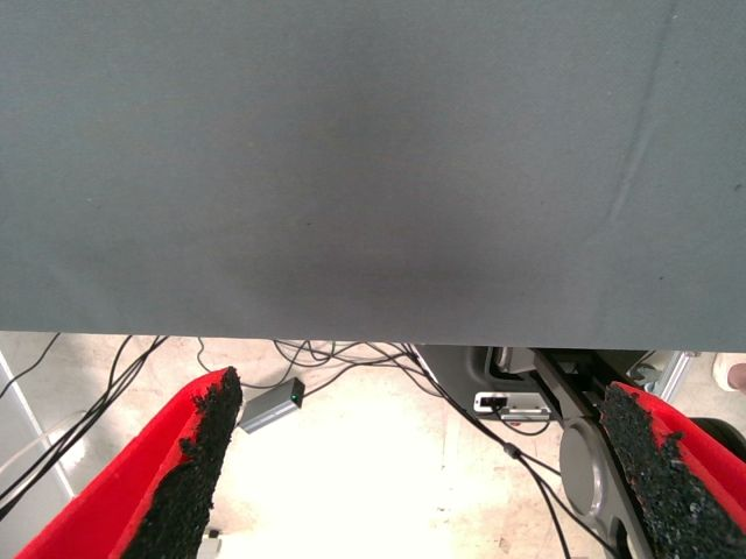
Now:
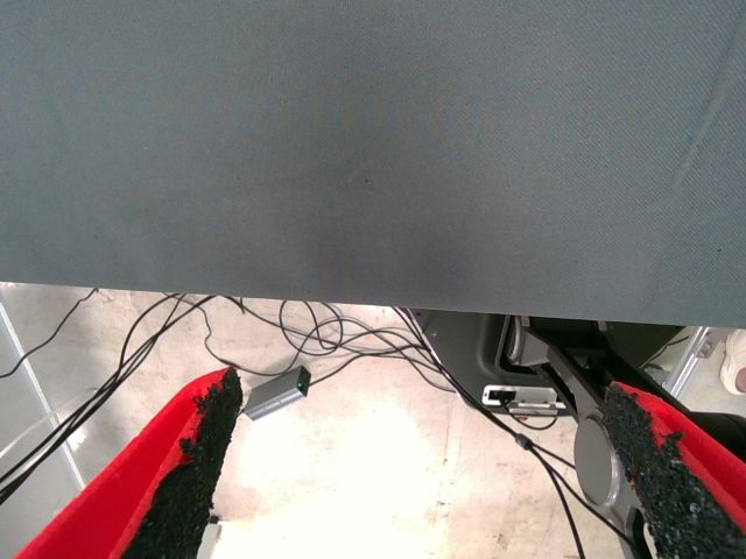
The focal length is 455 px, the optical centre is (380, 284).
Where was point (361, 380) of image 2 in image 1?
[355, 389]
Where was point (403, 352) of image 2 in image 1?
[396, 360]
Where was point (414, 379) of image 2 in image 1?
[408, 386]
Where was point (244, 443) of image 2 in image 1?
[240, 454]
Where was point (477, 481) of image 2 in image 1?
[475, 486]
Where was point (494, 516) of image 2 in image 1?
[494, 520]
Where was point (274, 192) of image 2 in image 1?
[219, 238]
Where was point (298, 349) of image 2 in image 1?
[291, 361]
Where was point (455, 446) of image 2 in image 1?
[451, 452]
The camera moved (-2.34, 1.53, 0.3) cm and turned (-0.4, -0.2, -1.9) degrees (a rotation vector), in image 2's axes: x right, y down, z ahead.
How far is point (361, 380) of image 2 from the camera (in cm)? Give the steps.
Match in image 1: (355, 389)
Lens distortion: small
With the camera's turn undone = (355, 389) rotated by (0.4, 0.2, 1.9) degrees = (353, 385)
Disparity in x = 353 - 361 = -8 px, too small to triangulate
Depth by eye ≈ 139.5 cm
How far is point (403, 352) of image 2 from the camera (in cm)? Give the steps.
Match in image 1: (396, 360)
Lens distortion: small
With the camera's turn undone = (396, 360) rotated by (0.4, 0.2, 1.9) degrees = (395, 357)
Disparity in x = 395 - 403 = -8 px, too small to triangulate
Depth by eye ≈ 133.6 cm
